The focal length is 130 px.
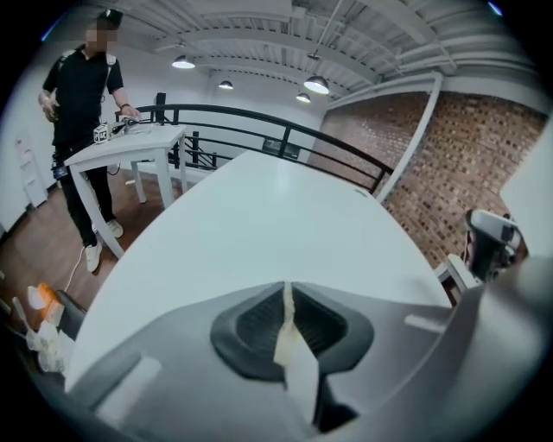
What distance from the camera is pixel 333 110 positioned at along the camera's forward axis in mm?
3562

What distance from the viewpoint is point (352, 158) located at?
235.4 centimetres

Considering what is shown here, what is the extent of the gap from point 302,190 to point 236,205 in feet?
0.599

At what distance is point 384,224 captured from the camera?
31.3cm

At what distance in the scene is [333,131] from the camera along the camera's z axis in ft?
11.255

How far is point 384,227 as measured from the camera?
0.298 metres

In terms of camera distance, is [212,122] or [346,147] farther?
[212,122]

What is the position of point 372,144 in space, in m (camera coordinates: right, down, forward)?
(1.646, -1.342, 1.866)

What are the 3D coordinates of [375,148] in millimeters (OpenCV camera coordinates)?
(1636, -1237, 1804)

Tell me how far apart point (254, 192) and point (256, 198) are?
0.067ft

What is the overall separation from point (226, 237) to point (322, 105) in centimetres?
603.2

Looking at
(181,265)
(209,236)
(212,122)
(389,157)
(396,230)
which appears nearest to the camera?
(181,265)

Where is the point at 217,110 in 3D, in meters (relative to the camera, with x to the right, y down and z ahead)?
(-0.683, -1.156, 1.049)

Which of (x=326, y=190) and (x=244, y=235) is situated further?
(x=326, y=190)

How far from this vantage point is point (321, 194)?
13.44 inches

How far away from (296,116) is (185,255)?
574.0cm

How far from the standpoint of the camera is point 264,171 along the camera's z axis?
1.146ft

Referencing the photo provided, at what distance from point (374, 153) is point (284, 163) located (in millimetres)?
2293

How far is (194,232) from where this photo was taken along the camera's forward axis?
142 mm

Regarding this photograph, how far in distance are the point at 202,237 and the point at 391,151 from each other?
2.450 metres

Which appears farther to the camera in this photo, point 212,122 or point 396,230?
point 212,122

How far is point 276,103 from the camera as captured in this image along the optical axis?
3.832 meters

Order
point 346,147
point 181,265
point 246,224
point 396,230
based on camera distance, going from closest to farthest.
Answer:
1. point 181,265
2. point 246,224
3. point 396,230
4. point 346,147
